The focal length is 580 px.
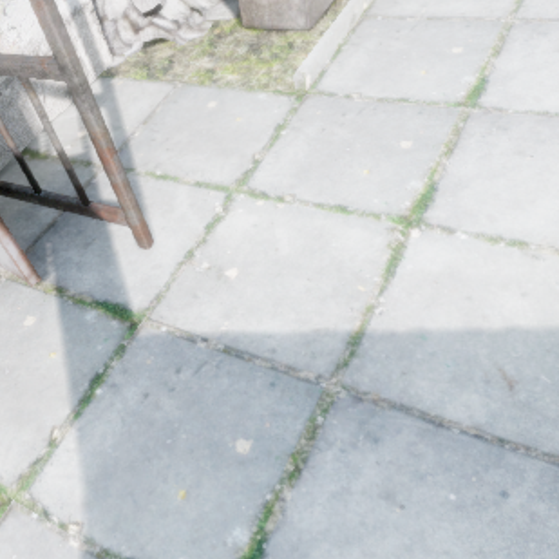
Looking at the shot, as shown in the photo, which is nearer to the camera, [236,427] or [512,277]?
[236,427]

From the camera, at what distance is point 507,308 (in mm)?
2593

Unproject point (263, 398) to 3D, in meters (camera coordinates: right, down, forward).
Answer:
(-0.08, 0.51, 2.43)

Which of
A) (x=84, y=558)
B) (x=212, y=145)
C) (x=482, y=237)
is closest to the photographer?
(x=84, y=558)

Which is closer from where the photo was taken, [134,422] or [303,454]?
[303,454]

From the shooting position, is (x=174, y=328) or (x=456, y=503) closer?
(x=456, y=503)

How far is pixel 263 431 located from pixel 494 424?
862 millimetres

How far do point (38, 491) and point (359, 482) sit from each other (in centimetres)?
129

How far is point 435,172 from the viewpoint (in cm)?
323

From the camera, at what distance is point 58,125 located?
13.7ft

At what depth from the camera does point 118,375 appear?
2.60 m

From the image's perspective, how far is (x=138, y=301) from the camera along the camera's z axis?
2.90m

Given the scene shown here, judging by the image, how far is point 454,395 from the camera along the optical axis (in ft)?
7.70

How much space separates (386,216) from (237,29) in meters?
2.50

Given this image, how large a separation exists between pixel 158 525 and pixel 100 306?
4.00 feet

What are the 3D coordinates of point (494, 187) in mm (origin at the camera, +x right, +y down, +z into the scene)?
(1046, -450, 3095)

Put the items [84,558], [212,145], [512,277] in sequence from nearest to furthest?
[84,558]
[512,277]
[212,145]

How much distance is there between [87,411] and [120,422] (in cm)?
18

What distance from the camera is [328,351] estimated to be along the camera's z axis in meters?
2.55

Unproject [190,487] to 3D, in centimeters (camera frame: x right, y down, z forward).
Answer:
(-35, 82, 220)

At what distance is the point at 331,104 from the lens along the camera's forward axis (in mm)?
3809

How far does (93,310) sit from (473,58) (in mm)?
2822

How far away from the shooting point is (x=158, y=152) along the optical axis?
148 inches
